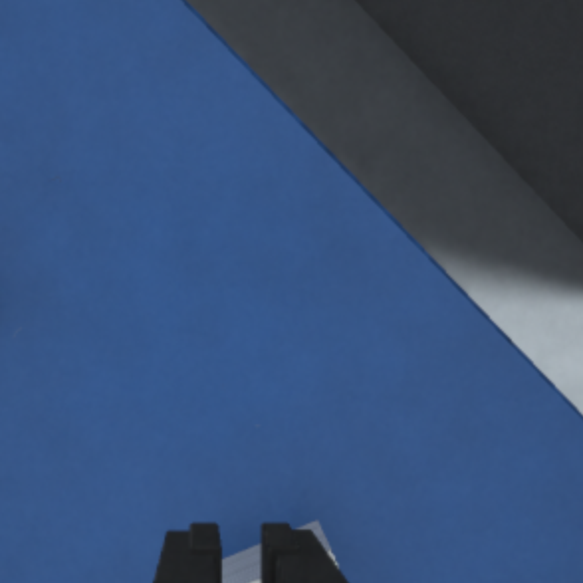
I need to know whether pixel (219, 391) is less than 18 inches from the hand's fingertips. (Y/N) Y
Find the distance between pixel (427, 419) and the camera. ~13.3 inches
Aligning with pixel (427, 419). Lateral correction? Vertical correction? right by 3.5 inches, up by 0.0 inches
